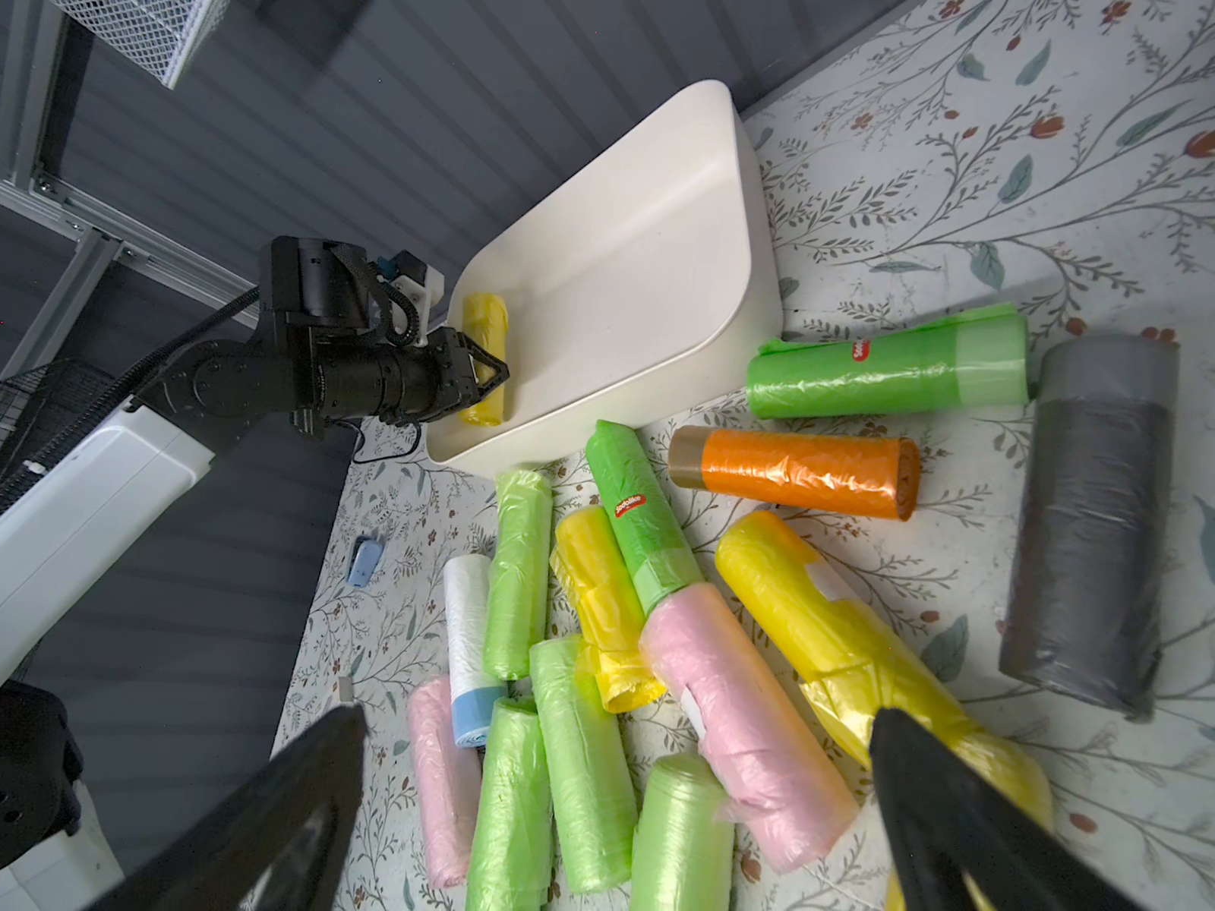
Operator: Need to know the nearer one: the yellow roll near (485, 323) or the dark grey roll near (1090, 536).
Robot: That's the dark grey roll.
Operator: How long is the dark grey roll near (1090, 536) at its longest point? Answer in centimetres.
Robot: 14.6 centimetres or so.
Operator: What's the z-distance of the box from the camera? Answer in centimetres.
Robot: 53.1 centimetres, roughly.
